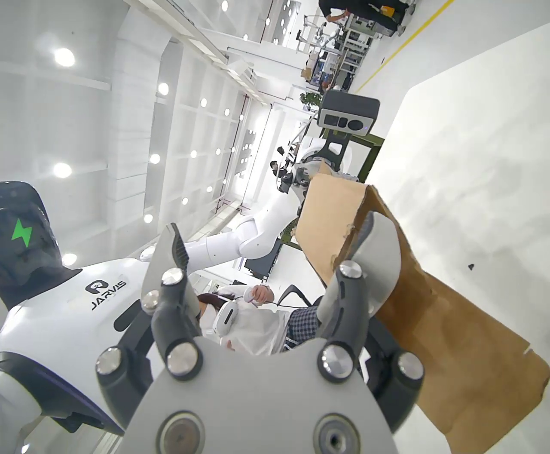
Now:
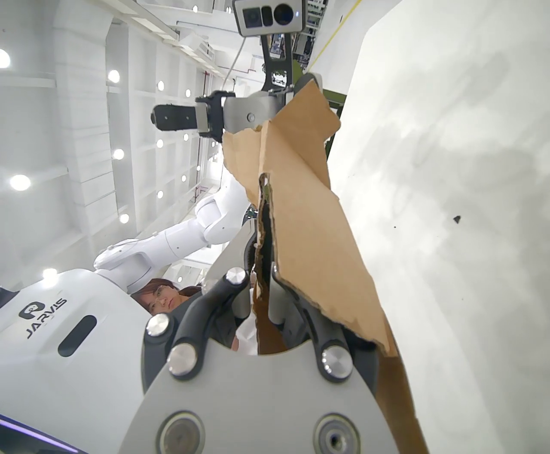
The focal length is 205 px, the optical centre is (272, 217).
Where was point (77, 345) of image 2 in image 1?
[128, 323]
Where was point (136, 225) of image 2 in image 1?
[158, 227]
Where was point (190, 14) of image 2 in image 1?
[240, 42]
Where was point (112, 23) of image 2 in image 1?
[170, 41]
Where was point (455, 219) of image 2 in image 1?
[469, 266]
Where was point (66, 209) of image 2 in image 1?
[98, 201]
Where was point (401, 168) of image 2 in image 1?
[427, 216]
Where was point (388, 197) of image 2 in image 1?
[413, 239]
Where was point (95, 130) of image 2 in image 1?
[139, 134]
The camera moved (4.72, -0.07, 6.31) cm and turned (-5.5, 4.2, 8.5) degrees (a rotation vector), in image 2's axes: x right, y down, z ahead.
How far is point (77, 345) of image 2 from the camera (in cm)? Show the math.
Same point in image 1: (128, 323)
Lens distortion: too large to triangulate
Depth ≈ 27.9 cm
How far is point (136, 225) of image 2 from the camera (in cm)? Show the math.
Same point in image 1: (158, 227)
Lens distortion: small
With the camera's turn undone = (158, 227) rotated by (5.5, -4.2, -8.5) degrees = (139, 226)
Disparity in x = 139 - 136 = 3 px, too small to triangulate
Depth ≈ 456.4 cm
